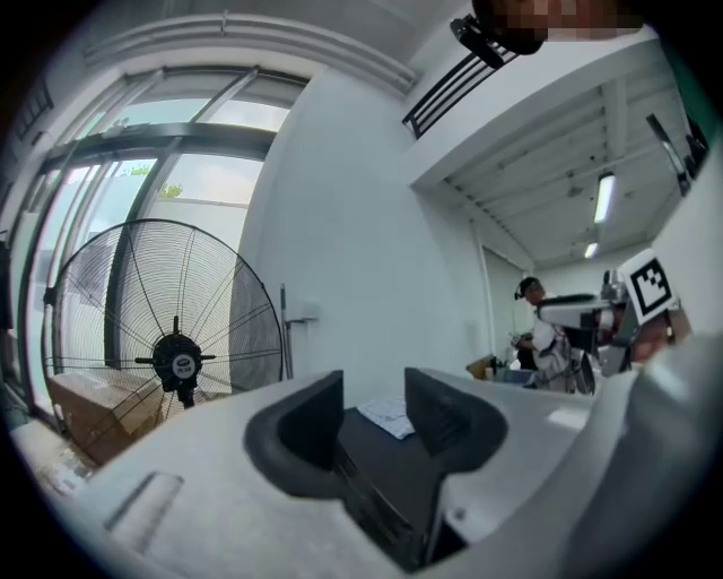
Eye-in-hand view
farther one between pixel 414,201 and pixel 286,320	pixel 414,201
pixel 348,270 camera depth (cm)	94.4
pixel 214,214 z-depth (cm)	85.0
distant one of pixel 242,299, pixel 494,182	pixel 494,182
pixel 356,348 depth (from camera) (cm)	88.0
